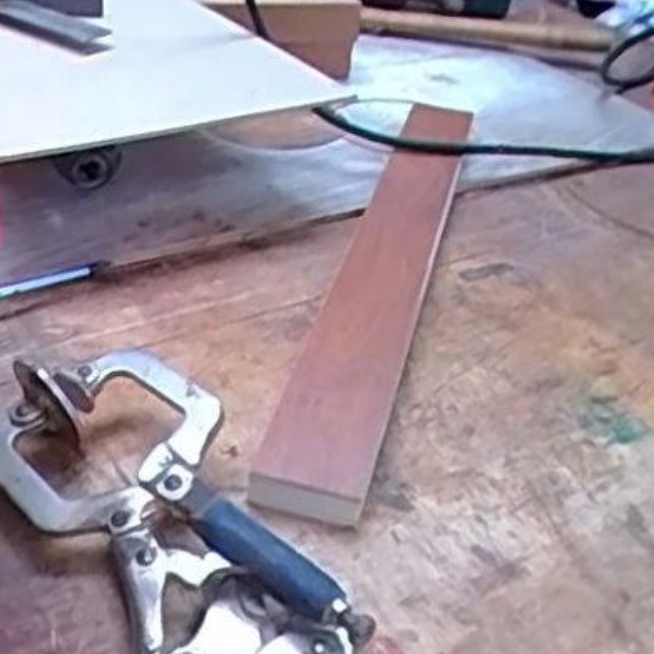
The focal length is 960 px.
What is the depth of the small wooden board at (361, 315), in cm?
53.6
